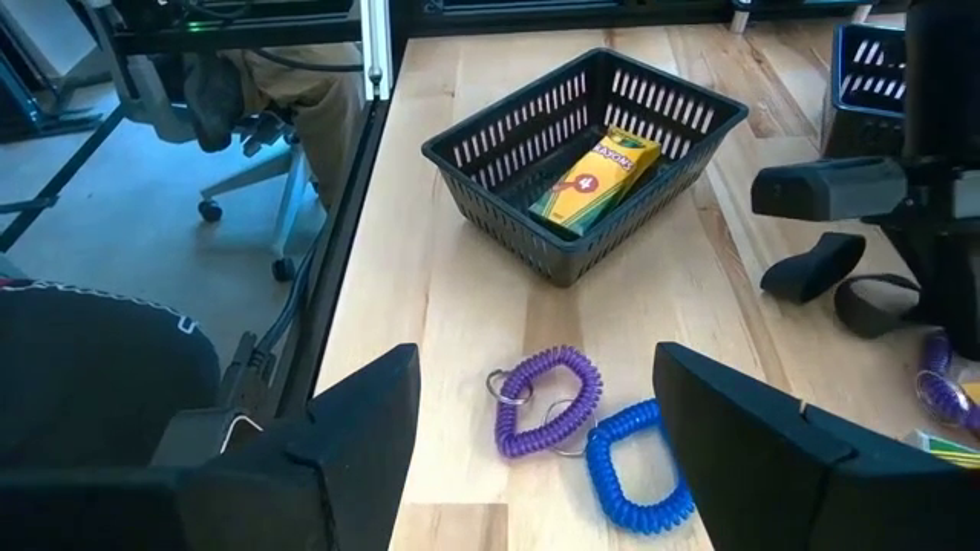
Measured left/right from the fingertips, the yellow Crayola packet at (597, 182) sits 2 inches right.
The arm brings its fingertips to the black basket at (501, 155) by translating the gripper 0 inches left, 1 inch up and 9 inches forward.
